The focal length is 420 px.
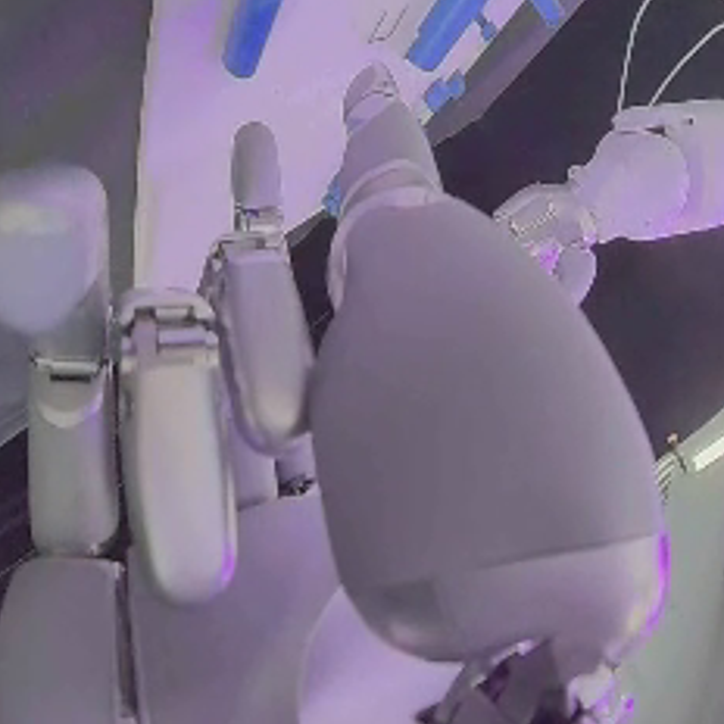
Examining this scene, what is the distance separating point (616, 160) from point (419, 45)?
0.257m

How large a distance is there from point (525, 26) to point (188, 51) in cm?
49.4

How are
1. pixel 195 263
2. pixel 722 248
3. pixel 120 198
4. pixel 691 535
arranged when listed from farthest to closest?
pixel 691 535, pixel 722 248, pixel 195 263, pixel 120 198

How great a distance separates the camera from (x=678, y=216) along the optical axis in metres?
0.341

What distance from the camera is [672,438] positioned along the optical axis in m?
1.047

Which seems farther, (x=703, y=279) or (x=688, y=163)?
(x=703, y=279)

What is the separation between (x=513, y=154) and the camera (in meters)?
0.822

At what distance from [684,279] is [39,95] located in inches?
48.22

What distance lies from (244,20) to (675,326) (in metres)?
1.195

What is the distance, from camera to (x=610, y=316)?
3.262ft

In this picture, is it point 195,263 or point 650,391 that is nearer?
point 195,263

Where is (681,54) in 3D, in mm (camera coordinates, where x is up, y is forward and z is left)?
(391, 525, -573)

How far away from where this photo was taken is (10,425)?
29.7cm

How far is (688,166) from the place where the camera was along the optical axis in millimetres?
323

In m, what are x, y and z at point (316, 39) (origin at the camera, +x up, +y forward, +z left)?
(0.118, 0.168, 0.021)

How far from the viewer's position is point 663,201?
12.85 inches

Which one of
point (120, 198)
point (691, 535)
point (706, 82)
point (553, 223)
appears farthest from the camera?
point (691, 535)

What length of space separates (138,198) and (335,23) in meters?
0.116

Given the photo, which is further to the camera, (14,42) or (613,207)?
(613,207)

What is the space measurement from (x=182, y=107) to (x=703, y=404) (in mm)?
1341

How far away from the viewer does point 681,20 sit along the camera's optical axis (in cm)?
49.6

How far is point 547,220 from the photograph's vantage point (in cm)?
38.7

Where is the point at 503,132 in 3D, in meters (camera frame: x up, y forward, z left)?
(0.383, 0.816, -0.312)
